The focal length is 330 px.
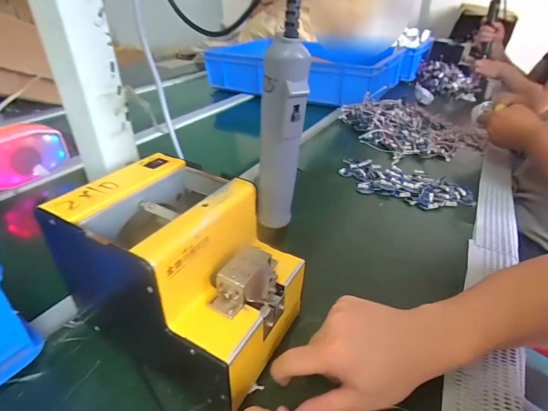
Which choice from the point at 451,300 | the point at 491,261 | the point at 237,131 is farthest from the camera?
the point at 237,131

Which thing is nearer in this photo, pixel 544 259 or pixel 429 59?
pixel 544 259

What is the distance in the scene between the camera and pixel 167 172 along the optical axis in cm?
31.9

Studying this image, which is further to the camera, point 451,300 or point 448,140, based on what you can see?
point 448,140

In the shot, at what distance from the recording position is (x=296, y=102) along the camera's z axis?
239 millimetres

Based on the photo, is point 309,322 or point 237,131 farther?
point 237,131

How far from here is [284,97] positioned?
0.237m

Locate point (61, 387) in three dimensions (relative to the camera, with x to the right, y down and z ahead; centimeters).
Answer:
(-19.3, 16.6, 30.9)

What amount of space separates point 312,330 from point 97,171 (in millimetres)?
277

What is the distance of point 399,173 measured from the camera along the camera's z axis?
24.06 inches

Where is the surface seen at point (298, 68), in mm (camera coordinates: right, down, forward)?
(18, -96, 229)

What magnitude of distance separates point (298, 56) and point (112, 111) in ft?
0.655

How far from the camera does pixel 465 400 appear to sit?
273mm

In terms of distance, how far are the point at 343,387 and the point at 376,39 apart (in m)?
2.078

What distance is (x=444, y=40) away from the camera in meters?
1.405

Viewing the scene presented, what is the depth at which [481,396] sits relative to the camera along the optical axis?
10.85 inches

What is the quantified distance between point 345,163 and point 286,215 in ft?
1.262

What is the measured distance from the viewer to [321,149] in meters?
0.703

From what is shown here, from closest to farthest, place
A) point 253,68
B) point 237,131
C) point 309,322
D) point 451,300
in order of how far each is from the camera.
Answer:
point 451,300, point 309,322, point 253,68, point 237,131

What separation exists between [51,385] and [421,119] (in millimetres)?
872

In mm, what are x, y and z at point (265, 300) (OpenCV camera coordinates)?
(-7, 80, 278)

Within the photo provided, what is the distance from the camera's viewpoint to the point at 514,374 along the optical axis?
0.290 meters

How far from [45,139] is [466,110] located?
4.199ft
